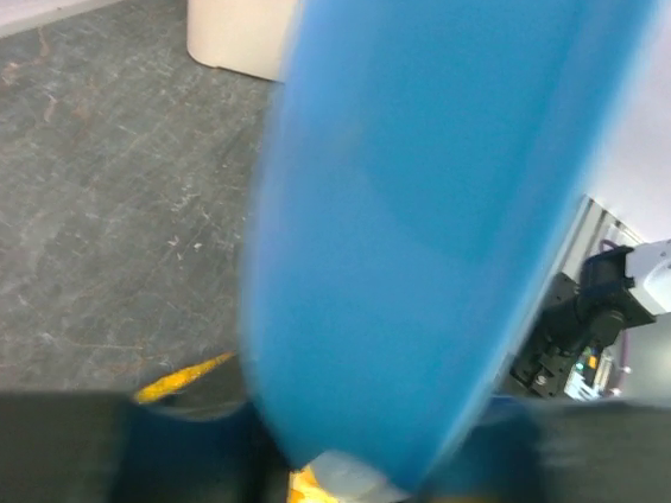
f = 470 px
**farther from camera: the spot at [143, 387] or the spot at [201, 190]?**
spot at [201, 190]

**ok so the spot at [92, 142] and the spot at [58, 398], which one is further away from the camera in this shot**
spot at [92, 142]

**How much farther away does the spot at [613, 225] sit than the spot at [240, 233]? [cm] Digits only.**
25.0

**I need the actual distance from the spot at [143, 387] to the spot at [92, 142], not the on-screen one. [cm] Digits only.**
28.3

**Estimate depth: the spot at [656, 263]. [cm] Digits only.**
46.3

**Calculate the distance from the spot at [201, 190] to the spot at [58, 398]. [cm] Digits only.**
53.0

